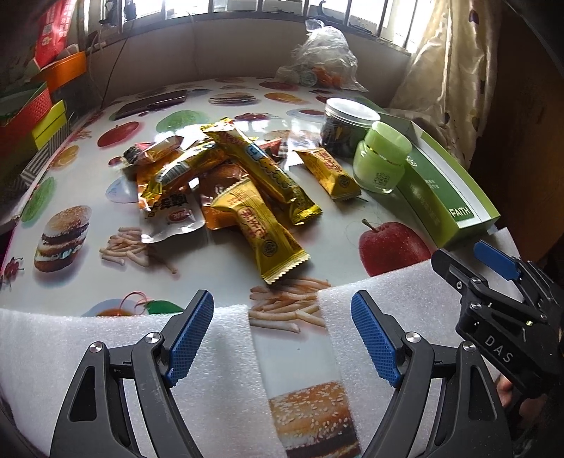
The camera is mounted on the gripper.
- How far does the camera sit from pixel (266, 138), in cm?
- around 26.0 centimetres
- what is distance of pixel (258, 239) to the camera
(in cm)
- around 14.5 centimetres
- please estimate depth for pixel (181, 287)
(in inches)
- around 5.4 inches
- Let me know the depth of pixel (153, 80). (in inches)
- around 16.7 inches
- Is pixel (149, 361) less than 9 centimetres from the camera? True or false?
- true
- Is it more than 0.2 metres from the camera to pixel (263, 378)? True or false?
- false
